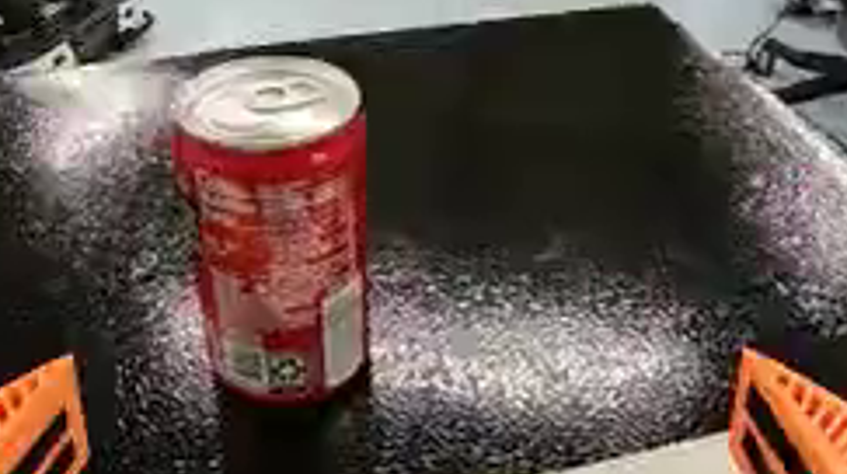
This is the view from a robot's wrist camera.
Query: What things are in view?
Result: Red can, black surface, orange gripper fingers, dark items in the background
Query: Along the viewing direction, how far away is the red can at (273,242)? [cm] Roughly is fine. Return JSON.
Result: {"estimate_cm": 25}
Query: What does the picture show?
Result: A red drink can stands on a shiny, speckled black surface, with orange gripper fingers at the lower left and right edges.
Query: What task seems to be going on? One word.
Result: Grasping
